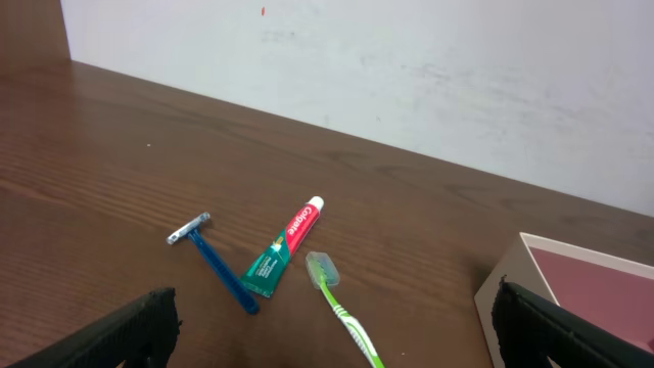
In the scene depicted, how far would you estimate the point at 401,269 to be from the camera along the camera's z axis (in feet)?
1.162

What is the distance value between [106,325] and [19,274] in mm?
272

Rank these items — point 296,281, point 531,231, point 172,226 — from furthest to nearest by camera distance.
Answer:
point 531,231 → point 172,226 → point 296,281

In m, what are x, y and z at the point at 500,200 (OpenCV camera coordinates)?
(0.278, 0.027, 0.537)

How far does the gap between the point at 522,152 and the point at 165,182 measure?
576 mm

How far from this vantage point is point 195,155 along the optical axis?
449 mm

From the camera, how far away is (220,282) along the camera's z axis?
0.288 meters

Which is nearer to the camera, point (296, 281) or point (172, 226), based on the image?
point (296, 281)

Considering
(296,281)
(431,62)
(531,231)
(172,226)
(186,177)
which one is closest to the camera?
(296,281)

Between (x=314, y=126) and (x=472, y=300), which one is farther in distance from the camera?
(x=314, y=126)

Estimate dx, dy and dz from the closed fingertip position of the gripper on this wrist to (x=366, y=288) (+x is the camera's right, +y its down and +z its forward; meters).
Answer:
(0.036, 0.067, 0.225)

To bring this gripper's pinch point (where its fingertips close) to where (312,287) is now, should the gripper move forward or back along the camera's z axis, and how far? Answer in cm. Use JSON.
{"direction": "forward", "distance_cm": 21.1}

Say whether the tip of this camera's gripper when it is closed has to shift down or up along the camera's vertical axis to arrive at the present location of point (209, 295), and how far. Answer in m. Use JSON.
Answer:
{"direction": "down", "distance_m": 0.059}

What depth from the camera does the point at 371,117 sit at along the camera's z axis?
597 millimetres

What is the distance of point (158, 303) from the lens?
0.276 feet

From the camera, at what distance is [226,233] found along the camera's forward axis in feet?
1.118

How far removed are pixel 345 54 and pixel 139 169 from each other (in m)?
0.357

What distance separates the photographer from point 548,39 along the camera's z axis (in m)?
0.493

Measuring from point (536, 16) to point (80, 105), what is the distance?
2.264ft

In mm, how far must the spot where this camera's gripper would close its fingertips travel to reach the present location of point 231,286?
209

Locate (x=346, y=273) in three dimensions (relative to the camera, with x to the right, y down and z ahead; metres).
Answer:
(0.017, 0.089, 0.331)

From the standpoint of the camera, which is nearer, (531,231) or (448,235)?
(448,235)

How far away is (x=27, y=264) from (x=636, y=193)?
0.864 meters

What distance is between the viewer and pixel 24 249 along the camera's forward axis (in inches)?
10.76

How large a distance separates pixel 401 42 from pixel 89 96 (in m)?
0.502

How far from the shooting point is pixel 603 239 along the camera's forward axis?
50.5 centimetres

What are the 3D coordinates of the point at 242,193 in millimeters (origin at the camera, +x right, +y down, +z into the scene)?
(-105, 11, 403)
